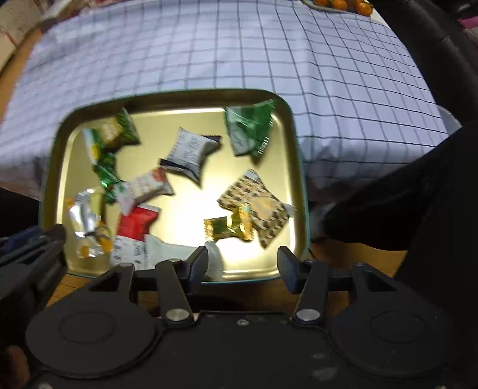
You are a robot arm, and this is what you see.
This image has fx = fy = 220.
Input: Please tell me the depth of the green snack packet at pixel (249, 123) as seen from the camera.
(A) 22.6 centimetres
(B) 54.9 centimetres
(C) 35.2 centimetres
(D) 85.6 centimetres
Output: A
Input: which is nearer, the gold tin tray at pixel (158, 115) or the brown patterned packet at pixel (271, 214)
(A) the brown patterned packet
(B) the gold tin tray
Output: A
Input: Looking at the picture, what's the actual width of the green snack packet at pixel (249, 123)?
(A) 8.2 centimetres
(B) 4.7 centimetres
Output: B
